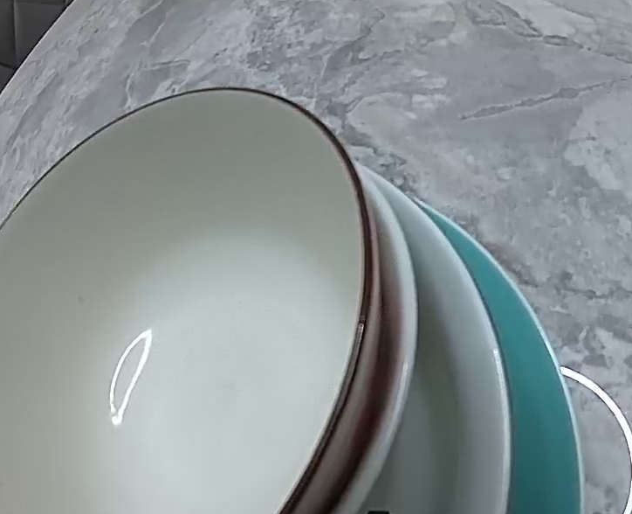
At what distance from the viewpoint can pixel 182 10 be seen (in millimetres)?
385

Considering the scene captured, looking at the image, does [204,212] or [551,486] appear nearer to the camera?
[551,486]

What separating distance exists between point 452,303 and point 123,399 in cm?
9.8

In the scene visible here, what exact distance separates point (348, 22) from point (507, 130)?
13.1 cm

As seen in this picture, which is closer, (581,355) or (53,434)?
(53,434)

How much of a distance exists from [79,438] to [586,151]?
0.681 feet

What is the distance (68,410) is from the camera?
13.8cm

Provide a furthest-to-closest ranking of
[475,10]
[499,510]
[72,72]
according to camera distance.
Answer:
[72,72] > [475,10] > [499,510]

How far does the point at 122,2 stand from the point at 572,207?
1.495ft

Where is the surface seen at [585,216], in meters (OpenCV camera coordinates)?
(0.098, -0.019, 0.182)

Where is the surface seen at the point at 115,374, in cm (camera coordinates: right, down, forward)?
(-5.9, 3.1, 14.7)

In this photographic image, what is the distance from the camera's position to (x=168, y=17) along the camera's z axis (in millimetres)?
387

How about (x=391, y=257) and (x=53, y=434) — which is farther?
(x=53, y=434)

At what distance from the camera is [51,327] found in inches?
5.47

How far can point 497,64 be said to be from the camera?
0.779ft

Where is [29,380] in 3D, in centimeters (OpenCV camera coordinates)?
(-8.2, 2.9, 13.3)

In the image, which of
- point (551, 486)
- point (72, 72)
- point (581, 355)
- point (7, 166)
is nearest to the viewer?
point (551, 486)

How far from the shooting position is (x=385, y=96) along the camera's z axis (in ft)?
0.814

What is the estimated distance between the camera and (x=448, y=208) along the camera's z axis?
20.4 centimetres

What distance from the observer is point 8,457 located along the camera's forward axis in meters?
0.118

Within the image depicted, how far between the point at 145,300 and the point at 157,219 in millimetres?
25

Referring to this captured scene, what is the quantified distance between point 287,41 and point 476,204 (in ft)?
0.555

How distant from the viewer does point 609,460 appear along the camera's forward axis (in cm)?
13.7
